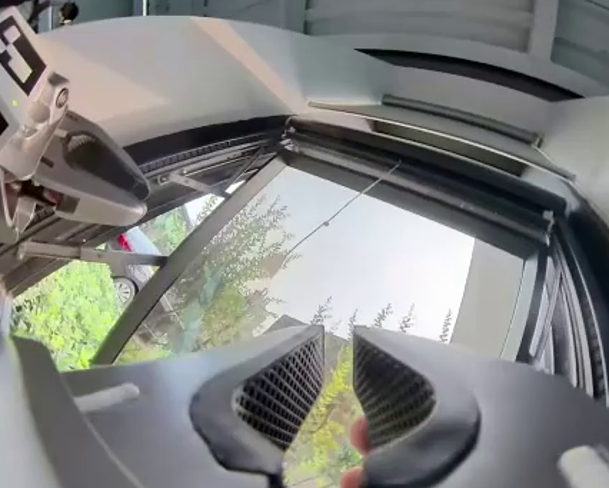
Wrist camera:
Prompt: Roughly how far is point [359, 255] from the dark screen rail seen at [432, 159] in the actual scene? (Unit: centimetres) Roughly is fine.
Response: 24 centimeters

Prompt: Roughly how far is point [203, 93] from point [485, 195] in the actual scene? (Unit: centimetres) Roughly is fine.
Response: 60 centimeters

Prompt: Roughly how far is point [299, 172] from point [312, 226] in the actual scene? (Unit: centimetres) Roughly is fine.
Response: 19 centimeters

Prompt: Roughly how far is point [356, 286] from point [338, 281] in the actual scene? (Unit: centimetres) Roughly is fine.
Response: 4 centimeters

